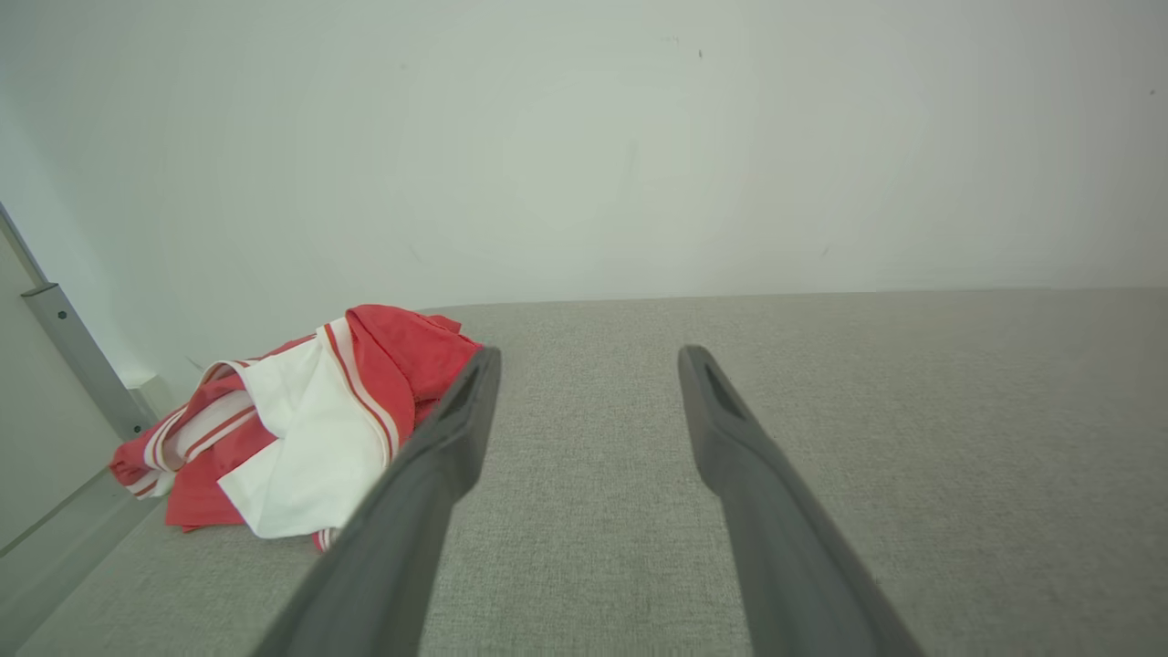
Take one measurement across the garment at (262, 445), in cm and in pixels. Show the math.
Real size ≈ 16.9 cm
Endpoints: (201, 526), (369, 305)
Apparent size = √((369 − 201)² + (526 − 305)²) = 278 px
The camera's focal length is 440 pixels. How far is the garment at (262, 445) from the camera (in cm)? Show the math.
Distance from the camera = focal length × real size ÷ apparent size = 440 × 16.9 ÷ 278 = 26.7 cm
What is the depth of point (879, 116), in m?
0.537
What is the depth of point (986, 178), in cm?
55.8
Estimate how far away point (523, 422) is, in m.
0.306
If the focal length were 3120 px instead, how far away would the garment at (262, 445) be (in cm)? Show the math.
Distance from the camera = focal length × real size ÷ apparent size = 3120 × 16.9 ÷ 278 = 189.7 cm
